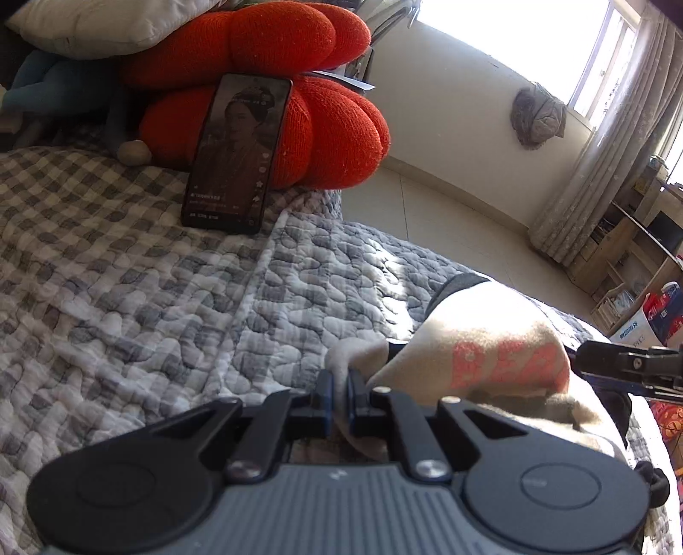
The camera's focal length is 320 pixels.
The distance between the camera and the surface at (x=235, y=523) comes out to 43 millimetres.
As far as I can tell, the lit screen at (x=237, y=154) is 254 millimetres from the camera.
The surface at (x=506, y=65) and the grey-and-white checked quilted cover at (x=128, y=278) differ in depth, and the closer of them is the grey-and-white checked quilted cover at (x=128, y=278).
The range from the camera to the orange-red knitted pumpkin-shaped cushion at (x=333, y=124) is 308 millimetres.
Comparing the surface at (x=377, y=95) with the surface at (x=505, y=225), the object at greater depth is the surface at (x=505, y=225).
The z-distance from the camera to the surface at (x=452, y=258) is 1333 millimetres.
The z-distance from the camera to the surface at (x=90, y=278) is 178 millimetres.
